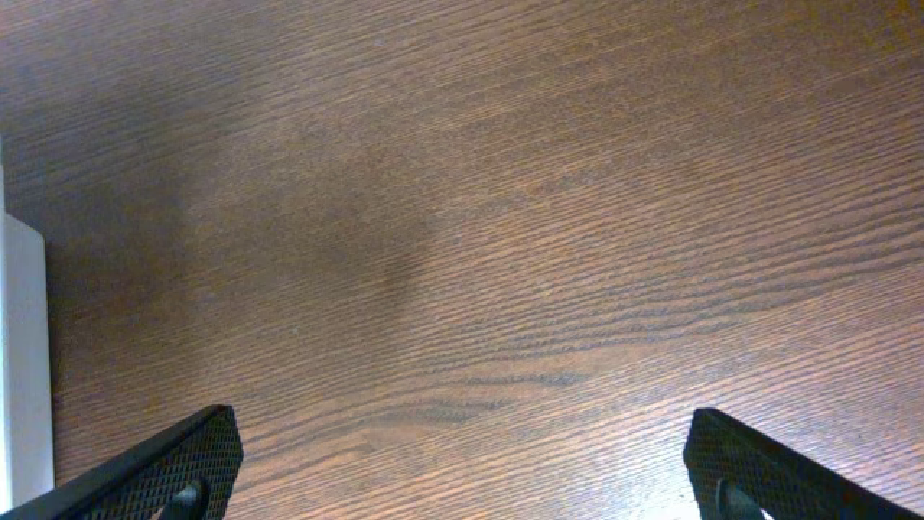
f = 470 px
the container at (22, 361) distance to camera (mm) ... 200
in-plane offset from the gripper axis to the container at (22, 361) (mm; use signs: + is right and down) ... -188, 52
